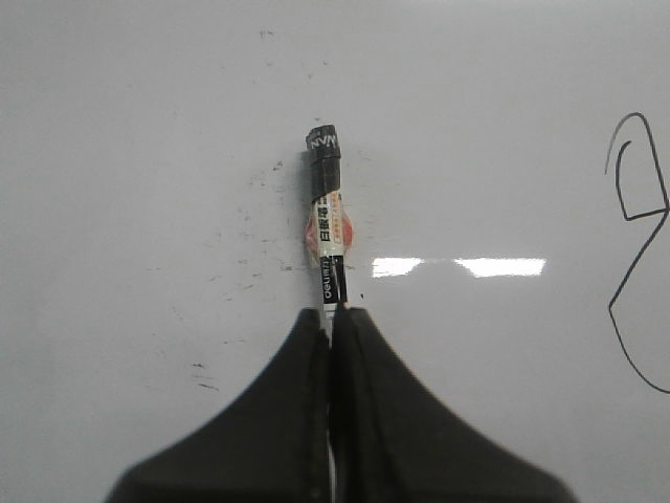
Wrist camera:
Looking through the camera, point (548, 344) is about 324 mm away.
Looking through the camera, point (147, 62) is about 349 mm away.
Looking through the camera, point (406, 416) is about 72 mm away.
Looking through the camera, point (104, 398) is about 324 mm away.
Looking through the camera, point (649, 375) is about 320 mm away.
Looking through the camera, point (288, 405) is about 74 mm away.
